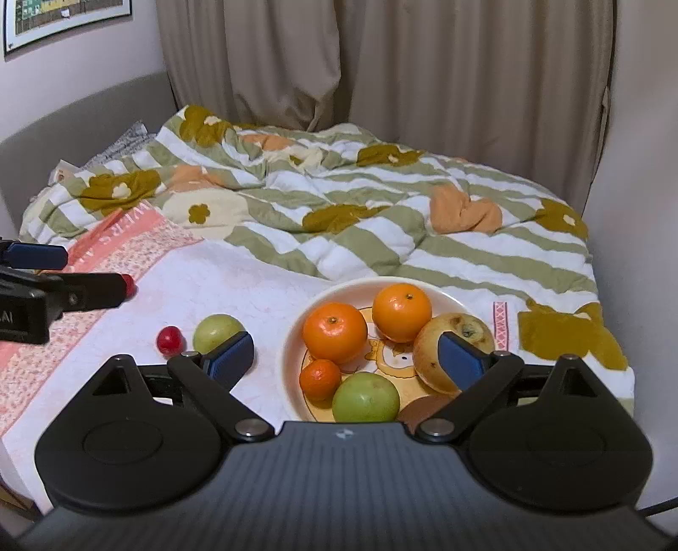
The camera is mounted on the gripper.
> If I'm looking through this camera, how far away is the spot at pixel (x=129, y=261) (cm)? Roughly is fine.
Its depth is about 41 cm.
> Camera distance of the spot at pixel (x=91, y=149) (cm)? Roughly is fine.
104 cm or so.
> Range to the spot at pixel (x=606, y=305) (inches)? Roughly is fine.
The spot at pixel (x=606, y=305) sits about 28 in away.
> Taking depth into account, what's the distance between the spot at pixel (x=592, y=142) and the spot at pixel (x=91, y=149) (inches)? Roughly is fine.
Roughly 83 in.
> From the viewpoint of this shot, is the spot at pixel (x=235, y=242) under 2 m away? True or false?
true
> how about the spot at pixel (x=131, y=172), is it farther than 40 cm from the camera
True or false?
true
